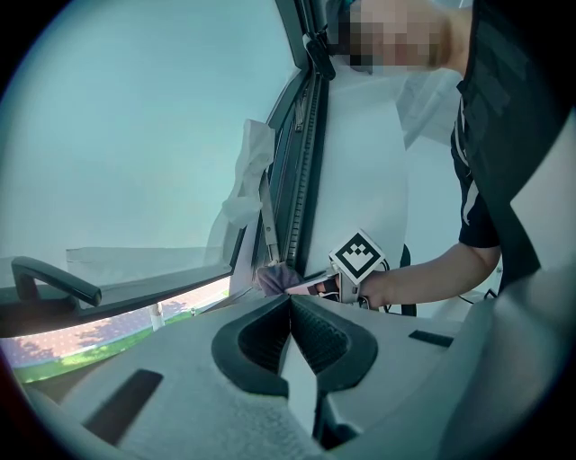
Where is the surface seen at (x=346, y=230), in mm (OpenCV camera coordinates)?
(156, 3, 347)

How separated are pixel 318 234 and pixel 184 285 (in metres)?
0.334

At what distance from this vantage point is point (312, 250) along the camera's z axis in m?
0.365

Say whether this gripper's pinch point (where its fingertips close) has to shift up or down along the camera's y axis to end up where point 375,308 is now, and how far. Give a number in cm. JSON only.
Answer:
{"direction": "down", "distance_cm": 8.6}

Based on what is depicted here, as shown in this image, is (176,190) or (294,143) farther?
(294,143)

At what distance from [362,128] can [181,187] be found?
51.9 centimetres

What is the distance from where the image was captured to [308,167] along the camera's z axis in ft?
1.089

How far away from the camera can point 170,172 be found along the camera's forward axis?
170mm

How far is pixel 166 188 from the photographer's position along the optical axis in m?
0.174

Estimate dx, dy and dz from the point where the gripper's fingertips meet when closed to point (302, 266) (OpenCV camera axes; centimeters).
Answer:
(3.2, 4.6, 24.4)

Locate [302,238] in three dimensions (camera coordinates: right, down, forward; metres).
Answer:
(0.040, 0.025, 0.354)

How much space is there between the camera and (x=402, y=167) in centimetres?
30.5

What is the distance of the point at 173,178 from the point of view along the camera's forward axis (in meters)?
0.178

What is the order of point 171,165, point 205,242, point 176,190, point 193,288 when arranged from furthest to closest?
point 205,242
point 193,288
point 176,190
point 171,165

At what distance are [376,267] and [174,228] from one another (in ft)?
1.147

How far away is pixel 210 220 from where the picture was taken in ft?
0.936

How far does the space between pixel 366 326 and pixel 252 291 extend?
33.8 centimetres

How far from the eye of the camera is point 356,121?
353 mm

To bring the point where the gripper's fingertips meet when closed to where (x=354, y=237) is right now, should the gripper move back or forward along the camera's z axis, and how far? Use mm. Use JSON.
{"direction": "forward", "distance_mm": 89}

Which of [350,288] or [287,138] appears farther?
[287,138]

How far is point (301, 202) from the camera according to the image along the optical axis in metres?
0.330

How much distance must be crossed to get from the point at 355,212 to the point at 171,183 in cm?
41.2

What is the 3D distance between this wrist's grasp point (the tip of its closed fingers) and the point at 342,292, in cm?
12.2

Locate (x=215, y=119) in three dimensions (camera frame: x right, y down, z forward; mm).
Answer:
(-140, -215, 203)

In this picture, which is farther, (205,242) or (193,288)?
(205,242)

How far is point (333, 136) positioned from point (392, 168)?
0.208 m

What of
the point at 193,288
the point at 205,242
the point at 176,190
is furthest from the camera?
the point at 205,242
